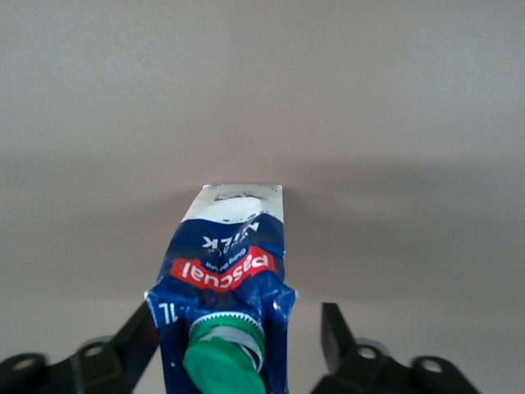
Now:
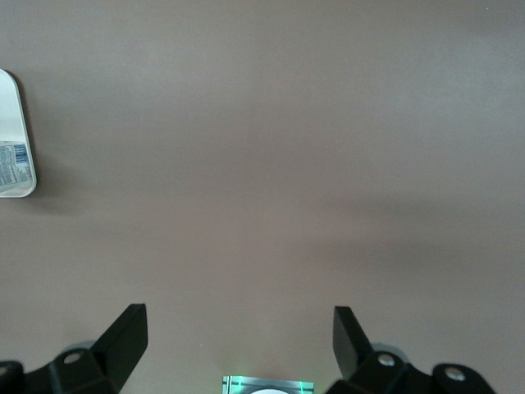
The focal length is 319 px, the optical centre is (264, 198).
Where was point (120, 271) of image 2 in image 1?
out of view
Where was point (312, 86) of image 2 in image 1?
[340, 72]
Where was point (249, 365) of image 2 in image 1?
out of view
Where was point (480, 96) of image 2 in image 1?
out of view
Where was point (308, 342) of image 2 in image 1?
out of view
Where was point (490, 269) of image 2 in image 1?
out of view
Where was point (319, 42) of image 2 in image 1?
out of view
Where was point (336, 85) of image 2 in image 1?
[388, 68]
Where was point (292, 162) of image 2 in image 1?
[308, 213]
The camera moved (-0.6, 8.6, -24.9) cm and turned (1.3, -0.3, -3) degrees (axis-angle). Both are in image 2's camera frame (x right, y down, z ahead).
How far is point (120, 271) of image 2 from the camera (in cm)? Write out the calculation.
In image 1: out of view, so can't triangulate
Depth ≈ 61.6 cm
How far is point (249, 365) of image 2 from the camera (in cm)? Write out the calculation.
In image 1: out of view, so can't triangulate
Depth ≈ 66.5 cm
